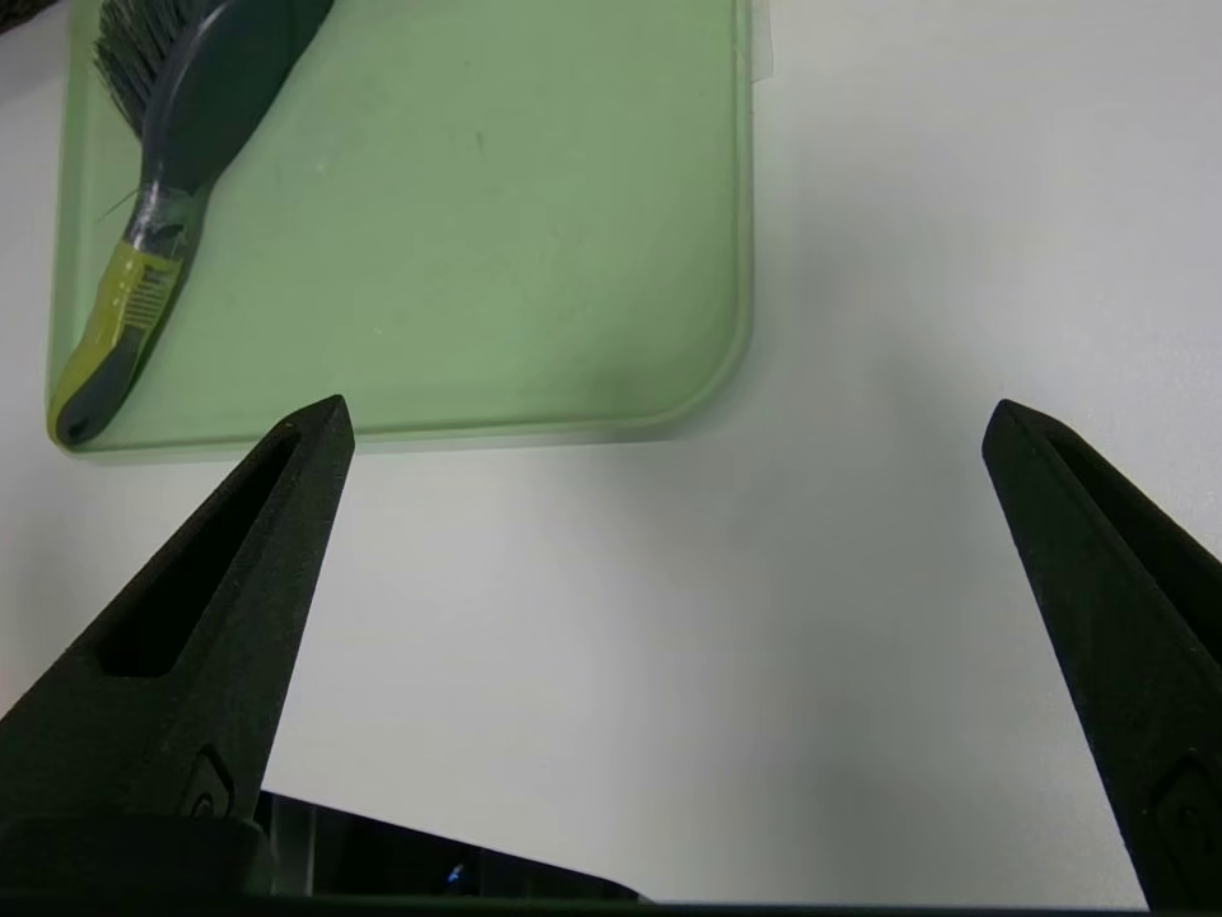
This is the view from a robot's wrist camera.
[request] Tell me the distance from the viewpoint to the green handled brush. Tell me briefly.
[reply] Depth: 33.9 centimetres.
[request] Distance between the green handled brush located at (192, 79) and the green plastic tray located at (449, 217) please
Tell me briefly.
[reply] Best guess: 13.2 centimetres.
